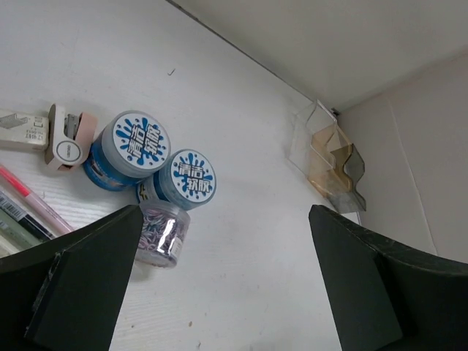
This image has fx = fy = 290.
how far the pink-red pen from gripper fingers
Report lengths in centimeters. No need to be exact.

20cm

